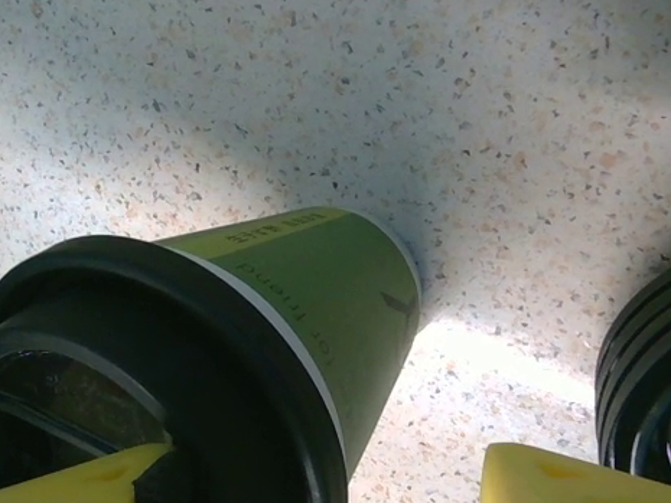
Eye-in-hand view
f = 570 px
> The spot at [71, 81] or the spot at [602, 412], which one's closer?
The spot at [602, 412].
> Please give distance of the spot at [515, 499] from the spot at [71, 81].
Approx. 23.7 cm.
> What's the length of the vector from the spot at [602, 412] to the spot at [450, 418]?
Approx. 7.7 cm.
> what is distance of the spot at [450, 418] to the camera
Approx. 20.6 cm.
